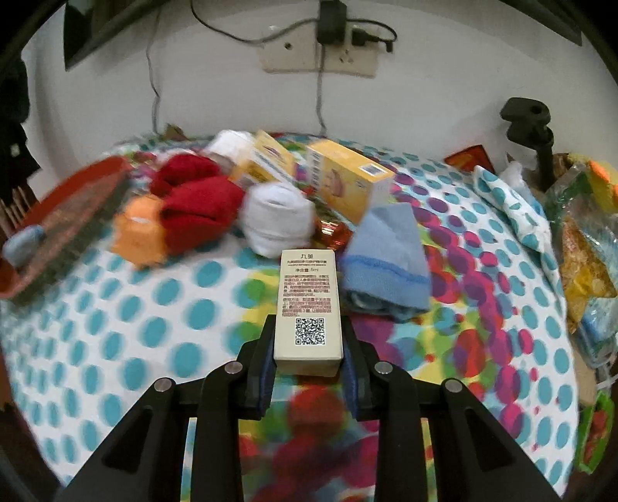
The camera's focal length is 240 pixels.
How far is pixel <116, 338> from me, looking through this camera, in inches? Depth: 4.3 in.
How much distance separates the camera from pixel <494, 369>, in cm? 10.0 cm.
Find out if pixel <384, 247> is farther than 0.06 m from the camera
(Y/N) Y
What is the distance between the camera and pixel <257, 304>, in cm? It's 13.2 cm away.
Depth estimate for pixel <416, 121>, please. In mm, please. About 228 mm from the camera.
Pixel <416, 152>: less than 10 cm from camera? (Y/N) N
